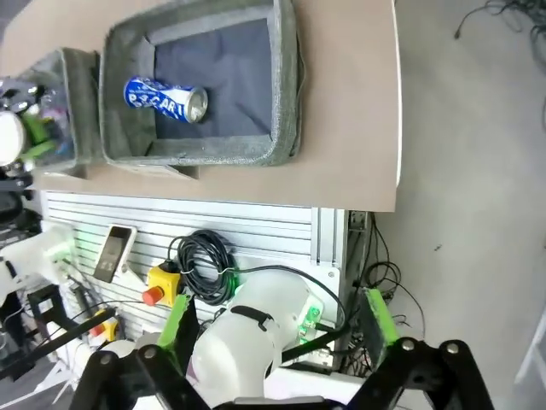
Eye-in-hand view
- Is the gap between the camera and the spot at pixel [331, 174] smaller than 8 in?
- No
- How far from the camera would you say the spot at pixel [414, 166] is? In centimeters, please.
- 110.1 cm
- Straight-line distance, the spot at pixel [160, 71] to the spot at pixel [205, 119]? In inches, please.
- 4.8 in
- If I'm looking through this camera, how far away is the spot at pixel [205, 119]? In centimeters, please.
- 42.2 cm
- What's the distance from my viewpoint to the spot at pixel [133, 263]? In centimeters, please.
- 75.0 cm
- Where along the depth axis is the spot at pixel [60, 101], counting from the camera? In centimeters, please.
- 52.8 cm
